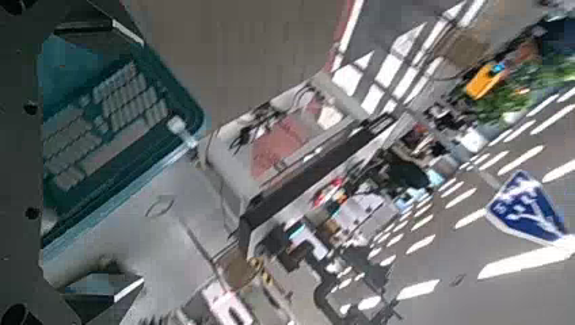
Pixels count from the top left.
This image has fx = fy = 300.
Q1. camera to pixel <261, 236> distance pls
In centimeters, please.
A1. 159.1 centimeters

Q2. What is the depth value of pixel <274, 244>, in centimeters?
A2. 168.0 centimeters

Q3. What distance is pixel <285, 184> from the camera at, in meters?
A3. 1.533 meters

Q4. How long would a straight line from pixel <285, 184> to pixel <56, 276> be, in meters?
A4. 1.990 meters

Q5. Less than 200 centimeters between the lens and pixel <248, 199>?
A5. yes

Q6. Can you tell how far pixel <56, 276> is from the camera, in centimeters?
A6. 218.9 centimeters

